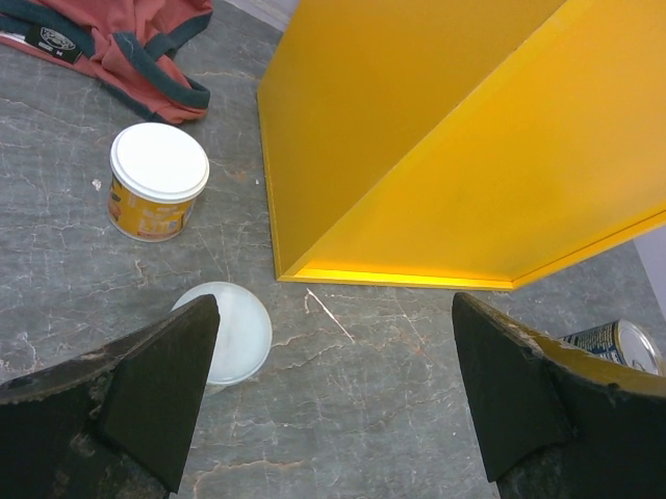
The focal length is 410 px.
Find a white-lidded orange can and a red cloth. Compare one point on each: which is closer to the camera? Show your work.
White-lidded orange can: at (160, 168), depth ≈ 28.5 cm
Red cloth: at (117, 30), depth ≈ 35.0 cm
Compare the depths: 28.5 < 35.0
Closer: white-lidded orange can
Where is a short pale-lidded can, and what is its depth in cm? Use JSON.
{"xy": [618, 342], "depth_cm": 42.9}
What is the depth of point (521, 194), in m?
0.315
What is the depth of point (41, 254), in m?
0.289
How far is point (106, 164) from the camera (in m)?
0.343
